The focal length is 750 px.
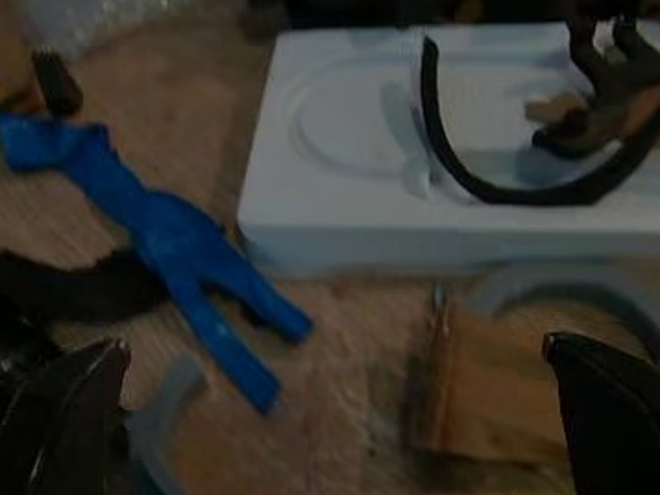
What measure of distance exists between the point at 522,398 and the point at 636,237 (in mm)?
64

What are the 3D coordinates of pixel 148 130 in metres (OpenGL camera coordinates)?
(-0.073, 0.047, -0.297)

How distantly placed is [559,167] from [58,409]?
0.638 ft

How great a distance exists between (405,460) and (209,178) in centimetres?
13.0

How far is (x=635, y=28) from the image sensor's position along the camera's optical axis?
0.27 m

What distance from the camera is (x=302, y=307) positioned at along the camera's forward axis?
234mm

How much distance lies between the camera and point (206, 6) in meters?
0.35

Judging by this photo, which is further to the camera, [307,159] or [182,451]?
[307,159]

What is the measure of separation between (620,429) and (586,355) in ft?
0.04

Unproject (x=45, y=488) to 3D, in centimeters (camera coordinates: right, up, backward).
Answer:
(-2.8, -2.4, -7.1)

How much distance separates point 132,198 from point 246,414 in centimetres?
9.7

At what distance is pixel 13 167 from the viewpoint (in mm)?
282

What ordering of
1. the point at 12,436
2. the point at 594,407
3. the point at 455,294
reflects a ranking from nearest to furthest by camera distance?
the point at 12,436
the point at 594,407
the point at 455,294

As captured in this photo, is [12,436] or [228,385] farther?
[228,385]

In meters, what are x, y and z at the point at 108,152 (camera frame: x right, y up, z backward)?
(-0.086, 0.037, -0.286)

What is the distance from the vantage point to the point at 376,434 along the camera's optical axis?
0.668 ft

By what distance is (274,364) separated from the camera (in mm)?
221

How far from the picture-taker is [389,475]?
0.20 metres

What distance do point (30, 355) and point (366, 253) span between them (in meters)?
0.11

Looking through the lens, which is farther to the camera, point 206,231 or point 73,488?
point 206,231

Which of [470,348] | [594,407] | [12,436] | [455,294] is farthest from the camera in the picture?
[455,294]

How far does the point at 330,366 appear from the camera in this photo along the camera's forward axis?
21.9 centimetres

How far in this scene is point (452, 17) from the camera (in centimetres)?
30.2
